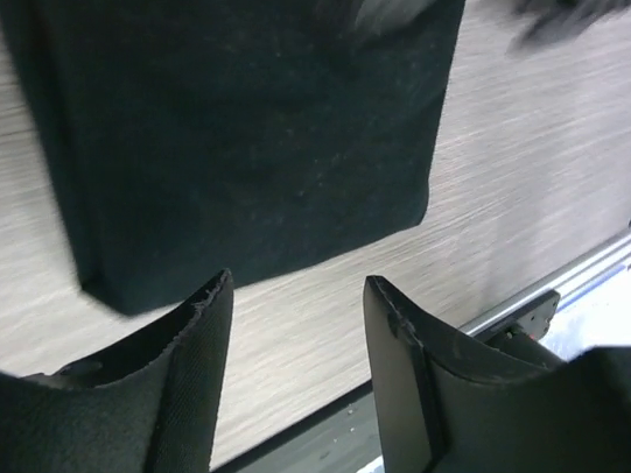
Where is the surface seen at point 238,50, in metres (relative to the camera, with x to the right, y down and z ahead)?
(-0.030, -0.072, 0.173)

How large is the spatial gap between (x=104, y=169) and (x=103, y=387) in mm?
133

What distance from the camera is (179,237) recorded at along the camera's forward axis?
19.5 centimetres

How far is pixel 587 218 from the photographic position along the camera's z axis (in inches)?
19.33

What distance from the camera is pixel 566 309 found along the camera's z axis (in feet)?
1.918

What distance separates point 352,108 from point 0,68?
0.143 metres

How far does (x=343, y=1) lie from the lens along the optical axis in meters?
0.183

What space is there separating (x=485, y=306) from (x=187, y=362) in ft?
1.347

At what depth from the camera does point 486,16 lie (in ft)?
0.856

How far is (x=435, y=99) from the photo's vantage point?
0.822 ft

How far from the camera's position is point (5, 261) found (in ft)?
0.583

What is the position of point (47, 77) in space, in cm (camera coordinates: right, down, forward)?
(-9.0, -5.4, 15.0)

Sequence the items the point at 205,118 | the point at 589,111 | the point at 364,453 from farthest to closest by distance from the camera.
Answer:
the point at 364,453 → the point at 589,111 → the point at 205,118

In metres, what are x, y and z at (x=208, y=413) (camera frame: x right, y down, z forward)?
(-0.026, 0.042, 0.109)

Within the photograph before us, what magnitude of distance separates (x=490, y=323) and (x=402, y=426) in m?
0.406

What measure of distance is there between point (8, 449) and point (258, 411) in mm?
298

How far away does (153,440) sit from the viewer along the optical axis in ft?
0.227

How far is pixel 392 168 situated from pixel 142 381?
0.702 feet

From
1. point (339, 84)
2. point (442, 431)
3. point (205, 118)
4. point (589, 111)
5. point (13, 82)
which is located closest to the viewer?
point (442, 431)

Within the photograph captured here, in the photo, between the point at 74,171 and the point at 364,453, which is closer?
the point at 74,171

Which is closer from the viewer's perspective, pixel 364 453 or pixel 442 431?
pixel 442 431

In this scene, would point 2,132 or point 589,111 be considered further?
point 589,111

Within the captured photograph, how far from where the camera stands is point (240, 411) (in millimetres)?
309
